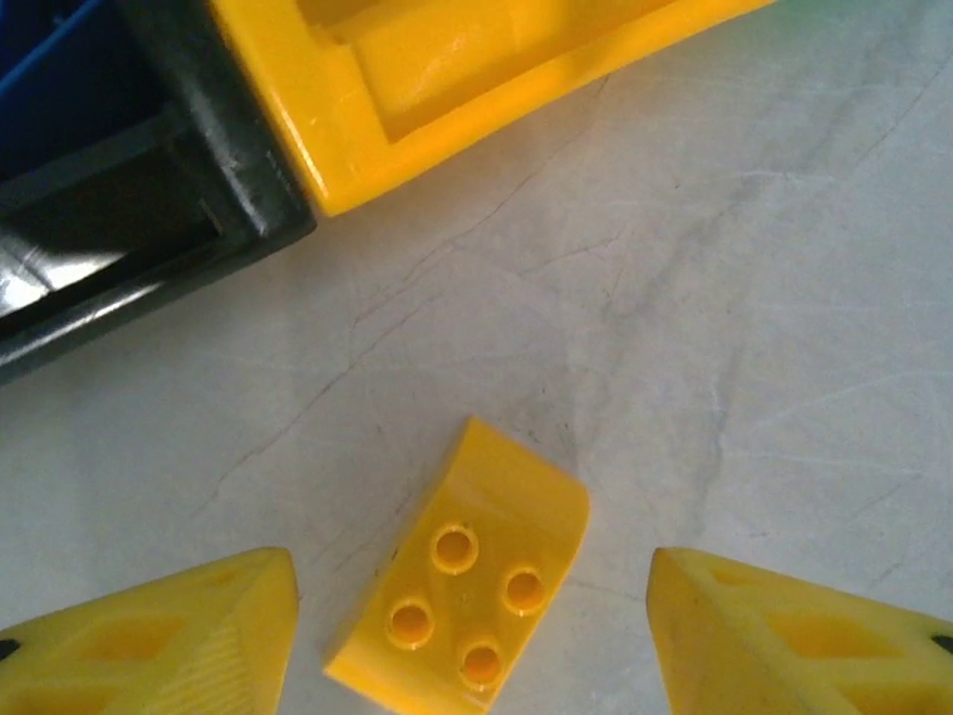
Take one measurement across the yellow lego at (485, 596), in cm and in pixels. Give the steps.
True span ~ 3.2 cm
Endpoints: (397, 544), (536, 626)
Span in pixels = sqrt((536 - 397)**2 + (626 - 544)**2) = 161 px
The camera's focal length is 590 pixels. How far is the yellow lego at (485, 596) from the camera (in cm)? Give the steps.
Depth = focal length * true span / span in pixels = 590 * 3.2 / 161 = 11.7 cm
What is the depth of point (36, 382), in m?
0.12
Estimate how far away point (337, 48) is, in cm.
8.7
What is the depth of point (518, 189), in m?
0.14
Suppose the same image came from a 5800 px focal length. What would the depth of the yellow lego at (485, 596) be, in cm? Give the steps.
Depth = focal length * true span / span in pixels = 5800 * 3.2 / 161 = 115.3 cm
